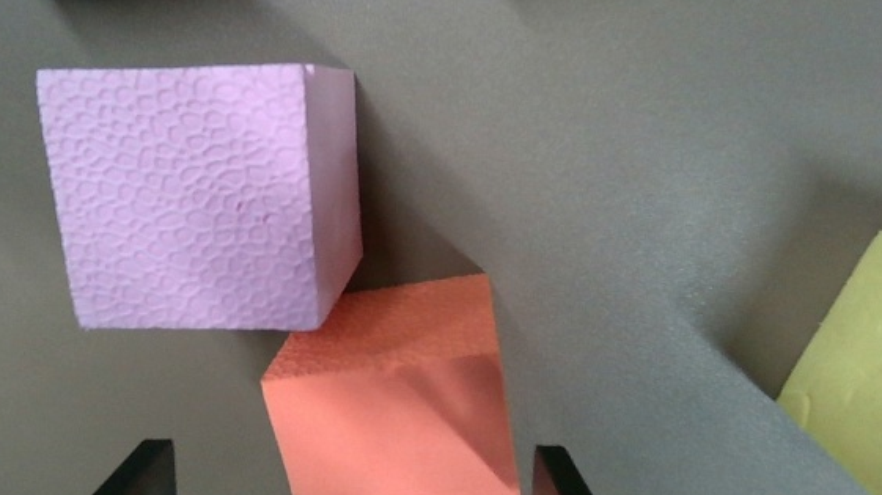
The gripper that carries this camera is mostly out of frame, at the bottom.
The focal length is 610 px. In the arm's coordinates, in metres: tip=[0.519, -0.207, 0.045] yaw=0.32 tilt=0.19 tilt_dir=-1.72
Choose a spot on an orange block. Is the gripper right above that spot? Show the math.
Orange block: pixel (385, 404)
Spot straight below the gripper: (355, 475)
Gap right in the picture ~ 0.010 m
Gap up in the picture ~ 0.027 m
Picture right, in the arm's axes = (cos(yaw), sin(yaw)) = (cos(0.32), sin(0.32)) = (0.949, 0.315)
Picture up, in the arm's axes = (-sin(yaw), cos(yaw)) = (-0.315, 0.949)
Move = gap right * picture right + gap up * picture up = 0.010 * (0.949, 0.315) + 0.027 * (-0.315, 0.949) = (0.001, 0.029) m
New position = tip + move = (0.519, -0.207) + (0.001, 0.029) = (0.520, -0.178) m
Distance to move = sqrt(0.001**2 + 0.029**2) = 0.029 m
Lined up (within 0.02 m)? 0.029 >= 0.02, so no
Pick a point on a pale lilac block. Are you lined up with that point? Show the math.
Pale lilac block: pixel (205, 183)
Spot straight below the gripper: (355, 475)
Gap right in the picture ~ -0.027 m
Gap up in the picture ~ 0.083 m
Picture right, in the arm's axes = (cos(yaw), sin(yaw)) = (cos(0.32), sin(0.32)) = (0.949, 0.315)
Picture up, in the arm's axes = (-sin(yaw), cos(yaw)) = (-0.315, 0.949)
Move = gap right * picture right + gap up * picture up = -0.027 * (0.949, 0.315) + 0.083 * (-0.315, 0.949) = (-0.052, 0.070) m
New position = tip + move = (0.519, -0.207) + (-0.052, 0.070) = (0.467, -0.137) m
Distance to move = sqrt((-0.052)**2 + 0.070**2) = 0.087 m
Lined up (within 0.02 m)? 0.087 >= 0.02, so no
